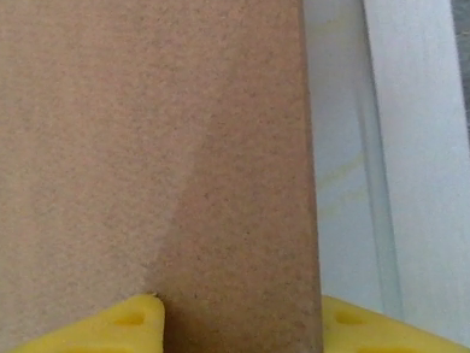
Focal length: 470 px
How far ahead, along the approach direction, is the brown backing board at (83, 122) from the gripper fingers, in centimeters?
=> 2.2
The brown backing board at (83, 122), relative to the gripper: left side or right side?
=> left
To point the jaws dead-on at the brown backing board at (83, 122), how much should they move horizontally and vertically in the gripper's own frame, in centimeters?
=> 3.4 to the left / 3.3 up
